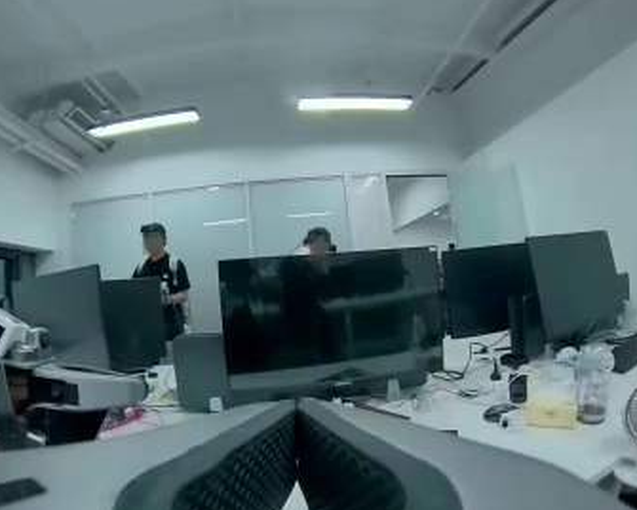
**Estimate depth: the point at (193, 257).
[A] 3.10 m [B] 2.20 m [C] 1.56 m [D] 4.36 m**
A

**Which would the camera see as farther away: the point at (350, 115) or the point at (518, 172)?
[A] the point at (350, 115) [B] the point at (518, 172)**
A

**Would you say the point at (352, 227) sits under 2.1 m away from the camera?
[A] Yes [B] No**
B

